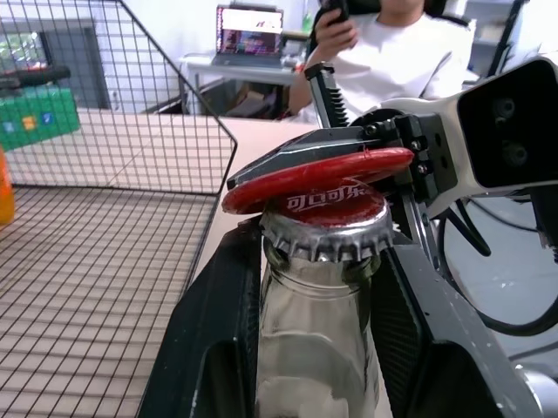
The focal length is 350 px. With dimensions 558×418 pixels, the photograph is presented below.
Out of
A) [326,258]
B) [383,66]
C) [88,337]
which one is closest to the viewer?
[326,258]

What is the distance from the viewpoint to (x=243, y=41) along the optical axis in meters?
1.55

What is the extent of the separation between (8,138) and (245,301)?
563mm

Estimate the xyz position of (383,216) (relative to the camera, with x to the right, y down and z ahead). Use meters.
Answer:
(0.021, 0.001, 0.070)

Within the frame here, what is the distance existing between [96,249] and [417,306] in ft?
1.07

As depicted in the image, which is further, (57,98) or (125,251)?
(57,98)

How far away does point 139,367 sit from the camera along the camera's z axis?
21.9 centimetres

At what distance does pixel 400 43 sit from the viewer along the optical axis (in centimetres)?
89.3

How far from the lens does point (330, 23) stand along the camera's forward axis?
67.6 centimetres

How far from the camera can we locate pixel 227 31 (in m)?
1.52

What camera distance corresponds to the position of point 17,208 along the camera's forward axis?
0.37m

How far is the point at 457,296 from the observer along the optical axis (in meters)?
0.06

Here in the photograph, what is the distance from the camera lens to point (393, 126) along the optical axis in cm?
13.8

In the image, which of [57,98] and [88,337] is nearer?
[88,337]

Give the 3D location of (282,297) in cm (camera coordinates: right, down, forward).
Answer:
(0.1, 2.0, 7.9)

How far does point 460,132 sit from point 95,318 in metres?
0.26

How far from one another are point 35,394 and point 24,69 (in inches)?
19.20

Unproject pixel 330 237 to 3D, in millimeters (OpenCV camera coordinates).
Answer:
(10, 5, 65)

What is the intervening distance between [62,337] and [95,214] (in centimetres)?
16.5

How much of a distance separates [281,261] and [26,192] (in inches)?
17.52

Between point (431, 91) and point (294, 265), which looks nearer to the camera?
point (294, 265)

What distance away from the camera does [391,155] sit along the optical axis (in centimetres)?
7.6

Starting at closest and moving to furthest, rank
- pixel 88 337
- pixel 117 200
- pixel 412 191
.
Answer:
pixel 412 191 → pixel 88 337 → pixel 117 200
